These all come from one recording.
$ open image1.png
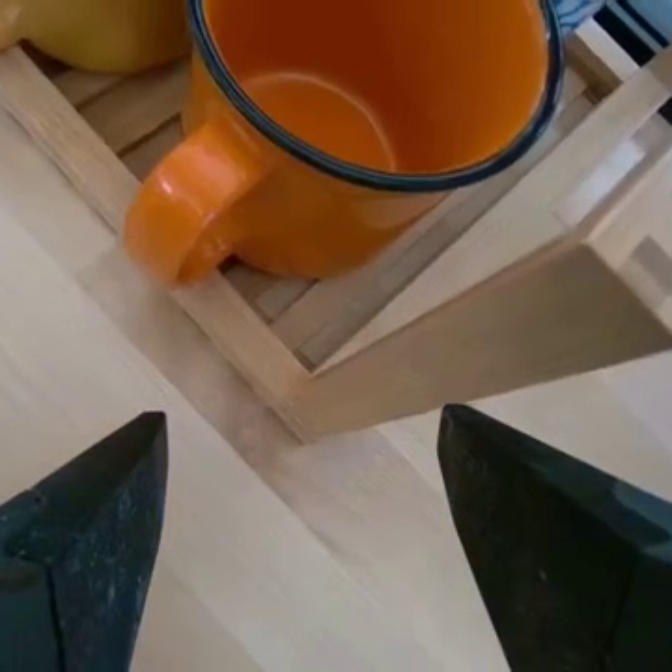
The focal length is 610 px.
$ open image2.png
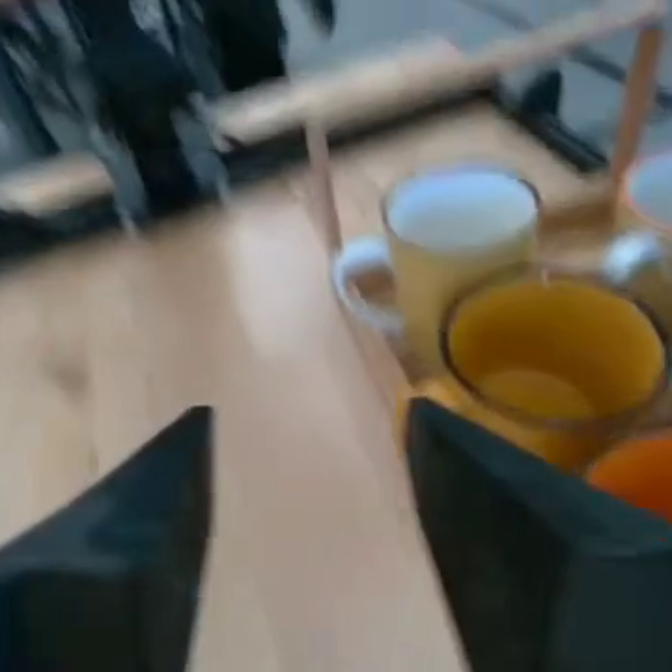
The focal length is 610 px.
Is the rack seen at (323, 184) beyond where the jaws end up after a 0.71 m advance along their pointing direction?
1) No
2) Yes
1
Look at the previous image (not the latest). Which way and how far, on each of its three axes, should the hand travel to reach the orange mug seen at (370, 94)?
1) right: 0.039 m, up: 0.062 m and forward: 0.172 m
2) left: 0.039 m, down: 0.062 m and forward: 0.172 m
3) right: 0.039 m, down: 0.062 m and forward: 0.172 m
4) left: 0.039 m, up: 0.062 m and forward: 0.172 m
1
